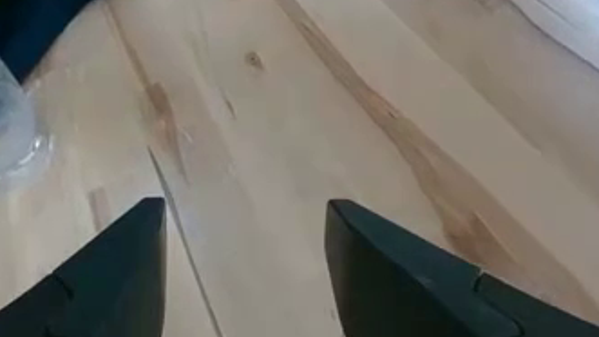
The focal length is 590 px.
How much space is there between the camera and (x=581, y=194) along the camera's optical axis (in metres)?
0.290

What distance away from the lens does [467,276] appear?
0.269 feet

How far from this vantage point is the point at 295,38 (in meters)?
0.386

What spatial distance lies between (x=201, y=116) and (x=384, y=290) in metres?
0.287

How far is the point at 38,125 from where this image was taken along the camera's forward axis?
1.248ft

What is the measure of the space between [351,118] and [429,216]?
2.89 inches

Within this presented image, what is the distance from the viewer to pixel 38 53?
1.376 feet

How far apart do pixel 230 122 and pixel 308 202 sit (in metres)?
0.076

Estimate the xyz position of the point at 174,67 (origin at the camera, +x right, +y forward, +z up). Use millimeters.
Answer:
(-86, 391, 68)

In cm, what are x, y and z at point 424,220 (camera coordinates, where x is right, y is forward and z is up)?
(5.7, 29.6, -2.4)

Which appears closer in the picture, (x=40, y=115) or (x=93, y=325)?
(x=93, y=325)

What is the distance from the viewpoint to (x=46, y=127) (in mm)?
379

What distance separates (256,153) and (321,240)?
6.7 centimetres

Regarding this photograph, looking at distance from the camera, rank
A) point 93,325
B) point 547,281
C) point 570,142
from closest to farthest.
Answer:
point 93,325, point 547,281, point 570,142

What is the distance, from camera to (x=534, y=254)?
0.279 m

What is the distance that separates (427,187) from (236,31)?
175 mm

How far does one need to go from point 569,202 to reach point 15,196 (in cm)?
30.3

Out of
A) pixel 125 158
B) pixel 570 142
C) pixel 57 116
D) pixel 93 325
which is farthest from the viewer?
pixel 57 116

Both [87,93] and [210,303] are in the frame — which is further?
[87,93]

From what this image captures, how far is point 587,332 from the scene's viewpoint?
0.071 m

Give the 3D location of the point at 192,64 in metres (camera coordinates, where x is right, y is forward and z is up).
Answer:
(-0.073, 0.390, 0.070)

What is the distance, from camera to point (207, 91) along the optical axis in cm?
37.3
